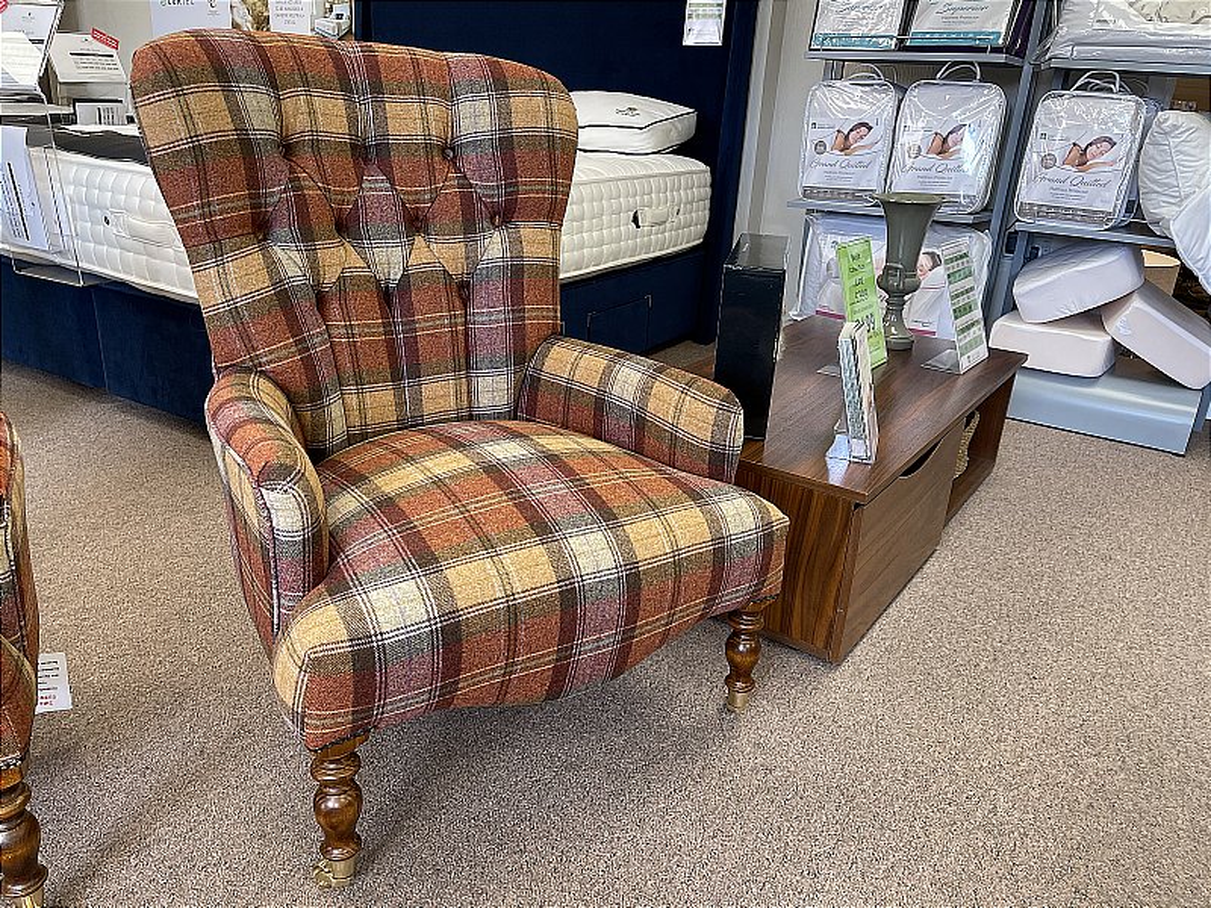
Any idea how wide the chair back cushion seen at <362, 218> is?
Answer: The physical width of the chair back cushion seen at <362, 218> comes out to 0.67 meters.
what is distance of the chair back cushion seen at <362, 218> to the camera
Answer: From where the picture was taken, the chair back cushion seen at <362, 218> is about 2.19 meters away.
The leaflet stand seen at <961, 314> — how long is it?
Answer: A ruler laid along the leaflet stand seen at <961, 314> would read about 0.28 meters.
